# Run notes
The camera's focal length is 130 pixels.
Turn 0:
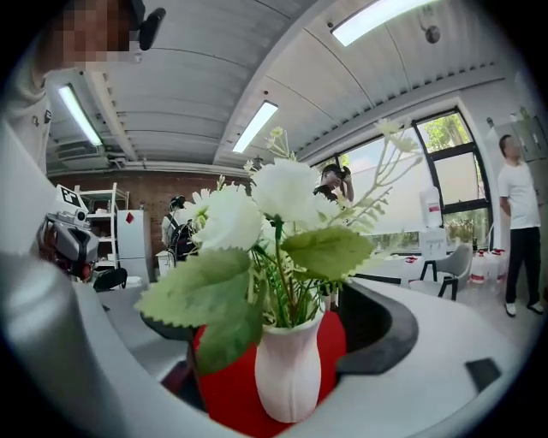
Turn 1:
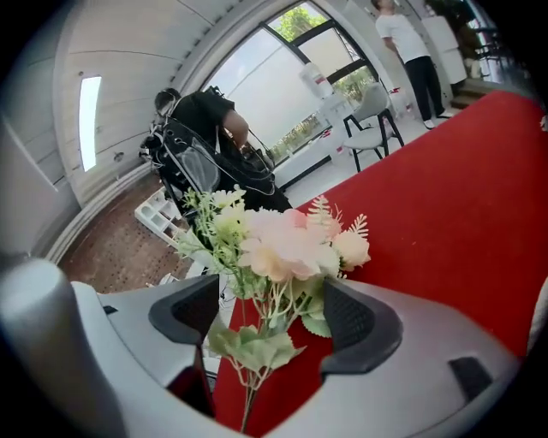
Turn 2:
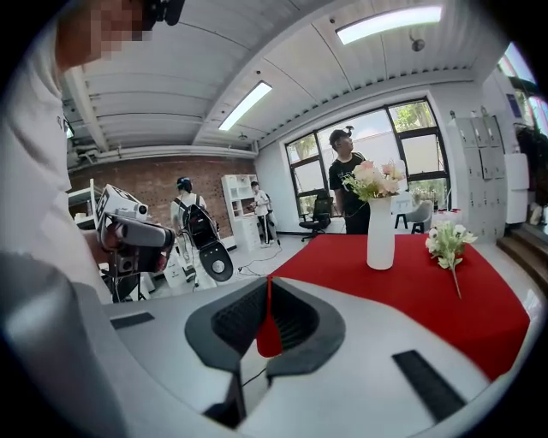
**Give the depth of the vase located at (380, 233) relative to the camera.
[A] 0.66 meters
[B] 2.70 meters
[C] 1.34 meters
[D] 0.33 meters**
[D] 0.33 meters

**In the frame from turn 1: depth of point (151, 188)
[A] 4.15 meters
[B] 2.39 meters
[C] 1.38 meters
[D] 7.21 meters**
[B] 2.39 meters

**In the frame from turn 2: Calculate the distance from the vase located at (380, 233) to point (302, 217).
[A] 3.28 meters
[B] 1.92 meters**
[A] 3.28 meters

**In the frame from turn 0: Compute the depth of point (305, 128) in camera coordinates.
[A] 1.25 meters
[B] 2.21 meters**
[B] 2.21 meters

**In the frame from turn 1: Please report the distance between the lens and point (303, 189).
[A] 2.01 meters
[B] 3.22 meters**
[A] 2.01 meters

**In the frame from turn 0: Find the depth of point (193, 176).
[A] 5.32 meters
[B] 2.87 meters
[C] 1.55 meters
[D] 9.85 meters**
[B] 2.87 meters

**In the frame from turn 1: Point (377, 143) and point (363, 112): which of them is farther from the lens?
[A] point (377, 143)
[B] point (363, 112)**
[B] point (363, 112)

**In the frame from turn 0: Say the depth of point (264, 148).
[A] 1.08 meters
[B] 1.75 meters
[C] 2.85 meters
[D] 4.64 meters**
[C] 2.85 meters

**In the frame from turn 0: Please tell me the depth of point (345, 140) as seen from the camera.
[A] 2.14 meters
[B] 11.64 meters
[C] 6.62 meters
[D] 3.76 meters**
[A] 2.14 meters

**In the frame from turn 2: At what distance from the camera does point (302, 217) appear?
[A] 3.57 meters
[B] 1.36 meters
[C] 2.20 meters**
[A] 3.57 meters

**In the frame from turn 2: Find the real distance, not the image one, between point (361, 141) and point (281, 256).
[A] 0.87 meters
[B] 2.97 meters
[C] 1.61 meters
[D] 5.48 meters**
[B] 2.97 meters

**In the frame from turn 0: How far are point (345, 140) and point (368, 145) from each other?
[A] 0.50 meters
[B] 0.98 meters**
[A] 0.50 meters

